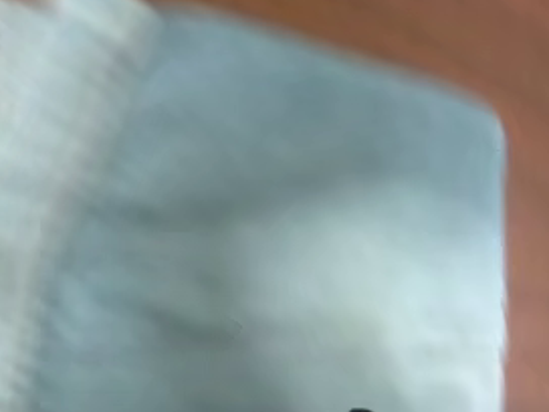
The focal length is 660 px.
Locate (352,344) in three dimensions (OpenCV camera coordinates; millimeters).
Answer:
(35, 65, 315)

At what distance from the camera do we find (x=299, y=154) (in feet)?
0.98

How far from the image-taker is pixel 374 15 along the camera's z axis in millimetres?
327

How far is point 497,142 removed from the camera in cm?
37.3

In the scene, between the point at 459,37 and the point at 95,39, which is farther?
the point at 459,37

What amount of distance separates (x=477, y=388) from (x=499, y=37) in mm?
188

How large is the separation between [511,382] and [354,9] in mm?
216

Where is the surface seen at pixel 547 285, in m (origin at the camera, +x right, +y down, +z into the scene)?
(0.151, 0.045, 0.394)

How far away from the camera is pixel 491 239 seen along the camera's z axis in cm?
36.8

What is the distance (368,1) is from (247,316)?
0.530 feet

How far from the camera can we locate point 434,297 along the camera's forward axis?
34.5 cm

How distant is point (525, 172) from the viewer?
0.39 meters

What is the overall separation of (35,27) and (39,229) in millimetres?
76

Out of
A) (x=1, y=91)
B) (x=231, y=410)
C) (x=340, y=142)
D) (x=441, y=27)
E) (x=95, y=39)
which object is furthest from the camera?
(x=441, y=27)

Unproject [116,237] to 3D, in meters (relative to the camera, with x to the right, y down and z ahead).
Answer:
(-0.062, 0.012, 0.251)

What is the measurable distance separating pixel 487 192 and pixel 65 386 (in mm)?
241

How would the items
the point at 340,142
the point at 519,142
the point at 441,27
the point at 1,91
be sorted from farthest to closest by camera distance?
1. the point at 519,142
2. the point at 441,27
3. the point at 340,142
4. the point at 1,91

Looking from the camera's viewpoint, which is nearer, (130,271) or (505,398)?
(130,271)

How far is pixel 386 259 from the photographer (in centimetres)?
32.8

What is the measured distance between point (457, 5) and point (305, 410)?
22.0 cm

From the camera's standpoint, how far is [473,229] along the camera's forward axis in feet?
1.18

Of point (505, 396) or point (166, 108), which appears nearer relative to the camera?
point (166, 108)

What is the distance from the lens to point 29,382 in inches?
9.06
